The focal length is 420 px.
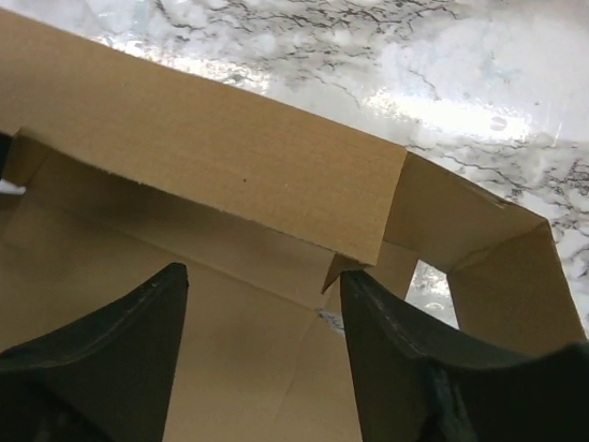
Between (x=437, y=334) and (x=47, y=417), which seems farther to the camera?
(x=437, y=334)

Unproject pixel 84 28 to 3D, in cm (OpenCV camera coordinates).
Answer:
(-11.9, -10.9, 23.1)

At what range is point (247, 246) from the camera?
235mm

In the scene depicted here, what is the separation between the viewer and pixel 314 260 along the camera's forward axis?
0.24 metres

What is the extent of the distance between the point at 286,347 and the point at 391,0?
0.640ft

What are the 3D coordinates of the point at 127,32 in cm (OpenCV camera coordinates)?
(-9.4, -10.6, 23.1)

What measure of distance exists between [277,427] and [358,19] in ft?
0.74

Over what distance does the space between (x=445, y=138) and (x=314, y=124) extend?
0.12 metres

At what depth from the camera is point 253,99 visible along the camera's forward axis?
0.468ft

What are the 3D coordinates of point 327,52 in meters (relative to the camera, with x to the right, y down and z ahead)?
(0.018, -0.093, 0.231)

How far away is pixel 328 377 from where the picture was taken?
228 millimetres

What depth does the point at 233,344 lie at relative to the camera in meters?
0.23

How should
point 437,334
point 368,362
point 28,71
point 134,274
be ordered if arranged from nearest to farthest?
point 437,334 < point 368,362 < point 28,71 < point 134,274

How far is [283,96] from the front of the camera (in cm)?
23.6

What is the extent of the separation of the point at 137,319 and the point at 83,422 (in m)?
0.03

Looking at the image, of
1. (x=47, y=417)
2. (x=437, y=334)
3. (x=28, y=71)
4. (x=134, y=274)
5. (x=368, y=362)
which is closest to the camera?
(x=47, y=417)

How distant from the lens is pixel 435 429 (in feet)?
0.20

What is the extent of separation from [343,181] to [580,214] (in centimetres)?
18.3

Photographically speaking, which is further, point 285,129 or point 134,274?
point 134,274

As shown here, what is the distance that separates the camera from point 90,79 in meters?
0.14

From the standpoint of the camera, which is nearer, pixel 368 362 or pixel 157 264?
pixel 368 362

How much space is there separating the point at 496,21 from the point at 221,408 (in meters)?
0.26

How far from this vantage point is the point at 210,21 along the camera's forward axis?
229mm
